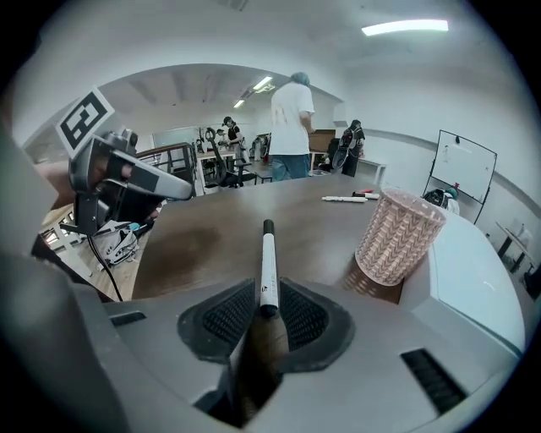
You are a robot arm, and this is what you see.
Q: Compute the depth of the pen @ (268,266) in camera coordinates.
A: 13.7 cm
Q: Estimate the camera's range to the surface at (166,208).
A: 28.9 cm
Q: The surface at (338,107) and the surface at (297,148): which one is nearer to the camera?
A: The surface at (297,148)
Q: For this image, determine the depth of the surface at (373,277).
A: 12.0 cm
